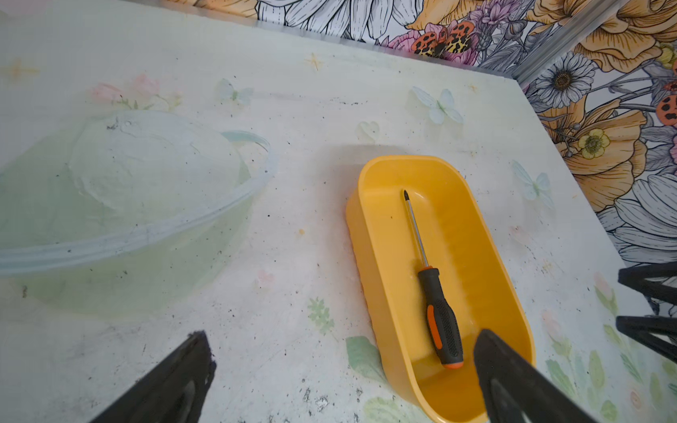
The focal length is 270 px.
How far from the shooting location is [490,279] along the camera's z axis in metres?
0.326

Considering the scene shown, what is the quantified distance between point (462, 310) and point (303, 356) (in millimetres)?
214

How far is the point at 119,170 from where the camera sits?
0.853 feet

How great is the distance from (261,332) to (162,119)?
23.3 centimetres

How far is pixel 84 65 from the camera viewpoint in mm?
286

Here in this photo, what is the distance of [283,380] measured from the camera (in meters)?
0.248

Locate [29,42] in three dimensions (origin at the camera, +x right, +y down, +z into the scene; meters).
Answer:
(-0.314, -0.162, 0.276)

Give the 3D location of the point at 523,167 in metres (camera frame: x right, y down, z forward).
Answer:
(0.392, -0.088, 0.551)

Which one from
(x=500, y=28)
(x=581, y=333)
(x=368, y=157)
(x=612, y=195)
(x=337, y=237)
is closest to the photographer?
(x=337, y=237)

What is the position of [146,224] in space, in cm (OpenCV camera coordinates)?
(-17.5, 1.1, 25.3)

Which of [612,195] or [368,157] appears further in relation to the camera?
[612,195]

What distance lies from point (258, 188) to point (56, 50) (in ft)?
0.801

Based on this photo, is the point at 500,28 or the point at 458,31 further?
the point at 500,28

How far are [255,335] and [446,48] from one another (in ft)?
2.033

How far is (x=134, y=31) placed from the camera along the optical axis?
32.3cm

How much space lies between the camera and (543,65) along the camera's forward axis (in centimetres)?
71.9

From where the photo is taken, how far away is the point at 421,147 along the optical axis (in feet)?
1.457

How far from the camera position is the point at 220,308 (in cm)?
25.0

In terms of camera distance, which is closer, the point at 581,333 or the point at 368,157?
the point at 368,157

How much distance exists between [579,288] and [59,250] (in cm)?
70.2

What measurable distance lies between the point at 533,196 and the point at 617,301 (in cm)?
23.5

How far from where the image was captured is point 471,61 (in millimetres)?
646

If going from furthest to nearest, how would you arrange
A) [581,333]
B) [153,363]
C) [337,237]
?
[581,333], [337,237], [153,363]
